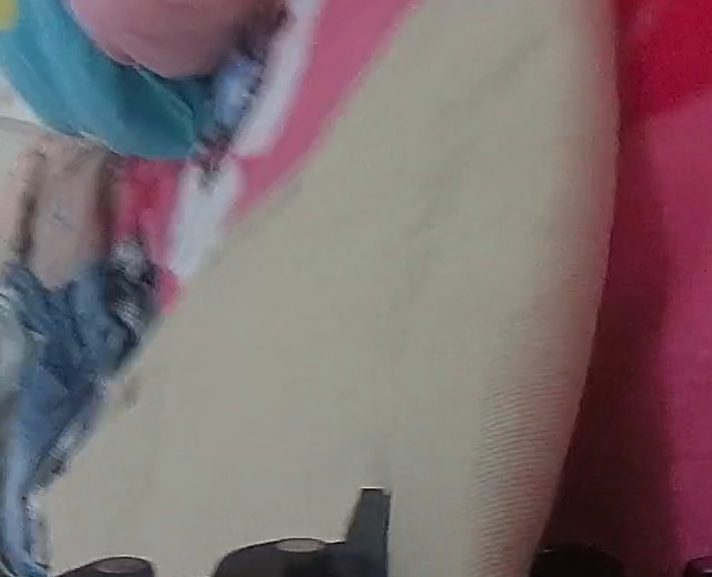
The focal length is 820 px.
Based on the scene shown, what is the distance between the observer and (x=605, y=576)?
0.288 ft

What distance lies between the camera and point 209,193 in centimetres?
49.2

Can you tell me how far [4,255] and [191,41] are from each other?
0.476m

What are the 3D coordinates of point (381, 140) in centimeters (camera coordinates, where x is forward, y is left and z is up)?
(20.8, -0.6, 3.7)

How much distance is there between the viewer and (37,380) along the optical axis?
55.4 cm

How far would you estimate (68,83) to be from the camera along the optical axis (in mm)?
555

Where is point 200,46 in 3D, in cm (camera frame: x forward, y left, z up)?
(49.0, 9.7, 14.9)

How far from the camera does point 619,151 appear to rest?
150mm

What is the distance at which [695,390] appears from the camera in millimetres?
125

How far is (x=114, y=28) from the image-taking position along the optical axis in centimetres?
46.9

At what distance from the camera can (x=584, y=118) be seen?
0.145 m

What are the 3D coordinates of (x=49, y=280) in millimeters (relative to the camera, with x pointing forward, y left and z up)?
(771, 298, 9)

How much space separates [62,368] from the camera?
22.33 inches
